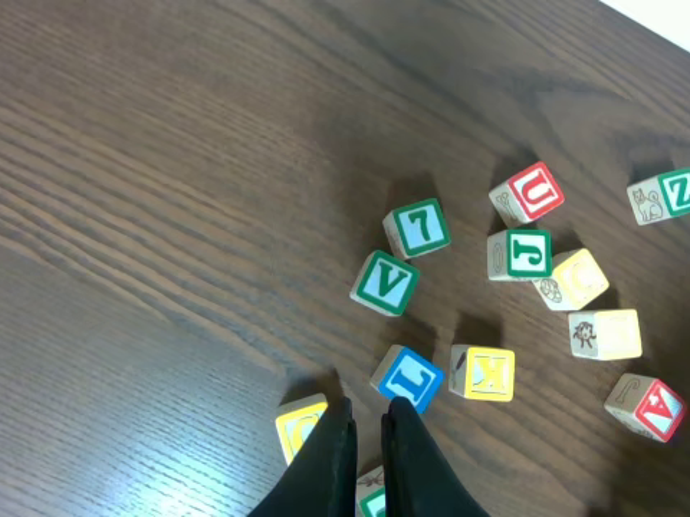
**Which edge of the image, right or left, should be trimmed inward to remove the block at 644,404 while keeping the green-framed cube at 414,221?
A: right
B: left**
A: right

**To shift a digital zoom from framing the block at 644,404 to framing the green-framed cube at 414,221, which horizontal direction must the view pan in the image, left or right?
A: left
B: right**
A: left

